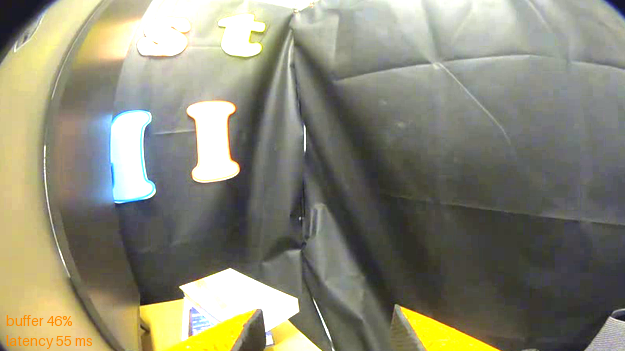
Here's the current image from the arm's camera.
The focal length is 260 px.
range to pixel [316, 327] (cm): 74
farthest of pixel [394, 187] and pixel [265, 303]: pixel [394, 187]
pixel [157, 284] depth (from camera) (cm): 58
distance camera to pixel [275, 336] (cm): 47
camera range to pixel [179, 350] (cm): 7
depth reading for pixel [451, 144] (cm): 47
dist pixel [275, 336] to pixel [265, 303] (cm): 13
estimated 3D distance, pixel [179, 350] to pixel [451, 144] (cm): 56
